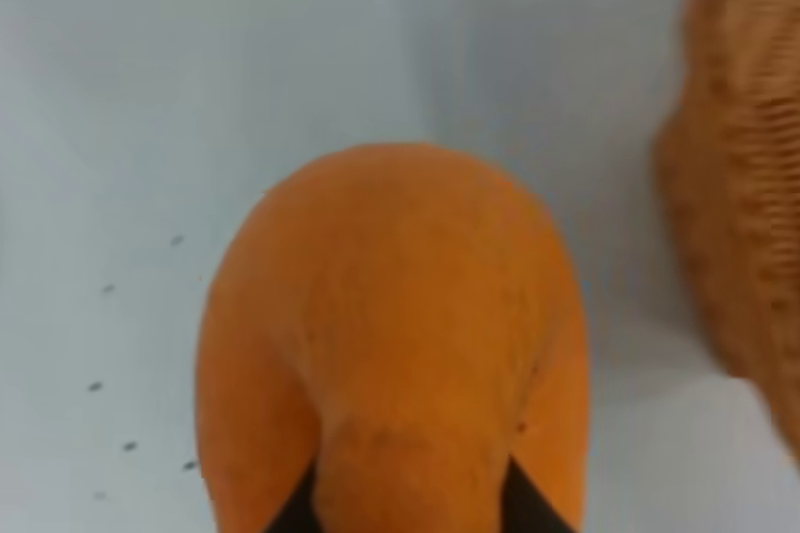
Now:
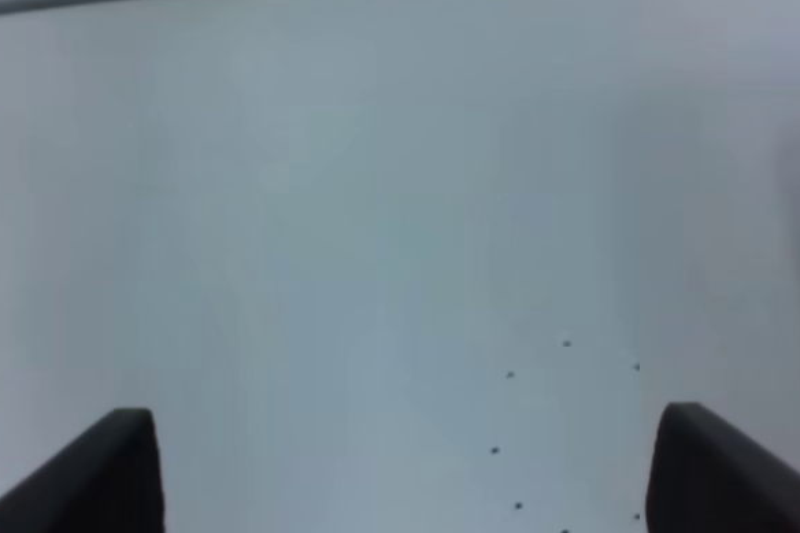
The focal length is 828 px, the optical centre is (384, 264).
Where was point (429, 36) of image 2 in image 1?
out of view
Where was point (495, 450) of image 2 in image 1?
[94, 392]
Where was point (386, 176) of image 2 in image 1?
out of view
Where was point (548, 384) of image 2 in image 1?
[149, 300]
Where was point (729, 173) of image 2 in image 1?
[332, 17]
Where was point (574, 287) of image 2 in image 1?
[168, 176]
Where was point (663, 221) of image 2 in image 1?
[264, 82]
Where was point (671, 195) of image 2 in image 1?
[270, 50]
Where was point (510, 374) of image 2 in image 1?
[100, 297]
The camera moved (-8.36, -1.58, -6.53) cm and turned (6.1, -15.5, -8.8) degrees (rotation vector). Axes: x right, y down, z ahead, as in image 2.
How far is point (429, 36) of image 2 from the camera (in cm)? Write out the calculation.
Match in image 1: out of view, so can't triangulate
Depth ~ 44.9 cm
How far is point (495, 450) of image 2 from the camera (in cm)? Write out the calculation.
Match in image 1: (94, 392)
Lens distortion: small
With the camera's turn undone = (94, 392) rotated by (-6.1, 15.5, 8.8) degrees = (303, 446)
Parallax in x = 303 - 495 = -192 px
Pixels from centre = 303 - 384 = -81 px
Depth = (focal length * move right - pixels from centre * move ahead) / parallax = (828 * (-8.36) - (-81) * (-6.53)) / (-192) = (-6922.08 - 528.93) / (-192) = -7451.01 / (-192) = 38.8 cm
